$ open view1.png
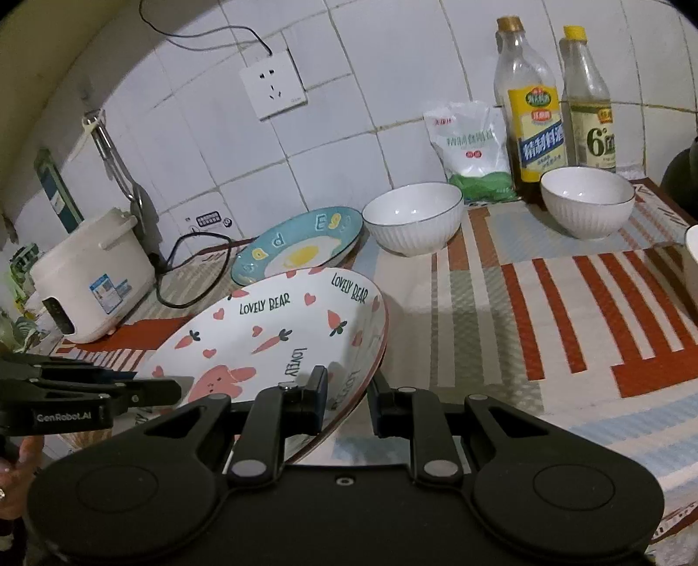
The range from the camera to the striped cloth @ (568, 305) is 23.5 cm.
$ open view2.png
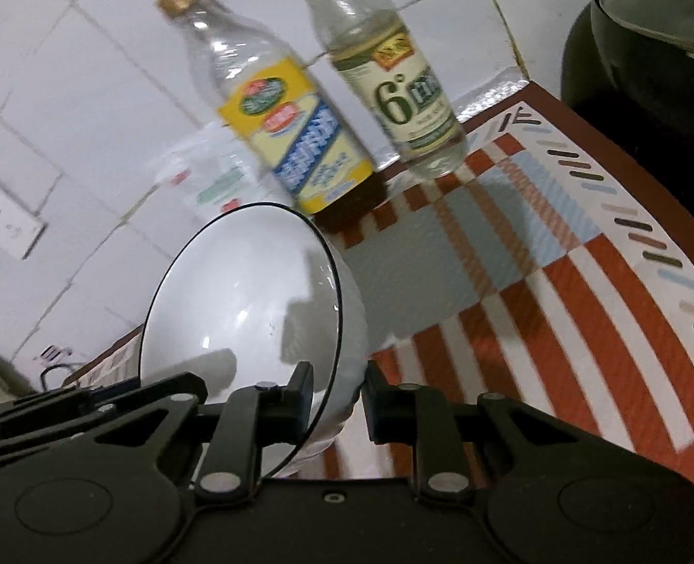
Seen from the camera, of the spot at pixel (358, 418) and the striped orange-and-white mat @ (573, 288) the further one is the spot at pixel (358, 418).
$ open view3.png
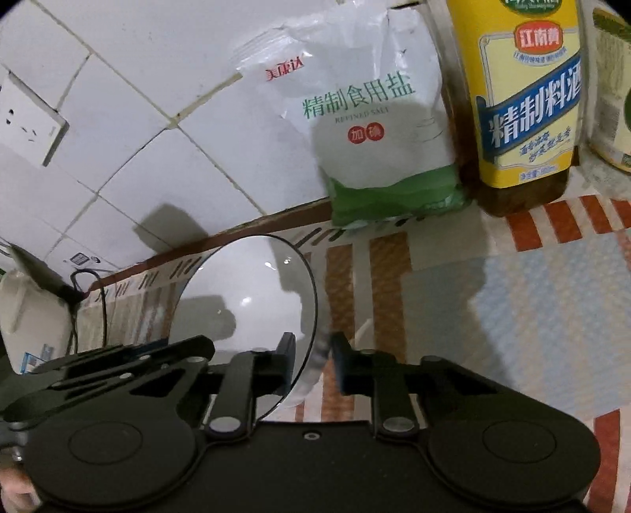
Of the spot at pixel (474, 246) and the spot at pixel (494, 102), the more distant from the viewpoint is the spot at pixel (474, 246).
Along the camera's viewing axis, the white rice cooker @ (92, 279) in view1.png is 46.9 cm out.
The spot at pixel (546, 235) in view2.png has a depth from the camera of 23.9 cm.
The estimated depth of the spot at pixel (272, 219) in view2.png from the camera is 15.8 cm.
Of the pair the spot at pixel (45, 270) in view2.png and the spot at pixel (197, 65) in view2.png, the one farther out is the spot at pixel (45, 270) in view2.png.
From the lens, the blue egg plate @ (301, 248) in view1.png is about 47.9 cm away.
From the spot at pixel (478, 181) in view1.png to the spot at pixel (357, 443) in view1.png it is 36.3 cm.
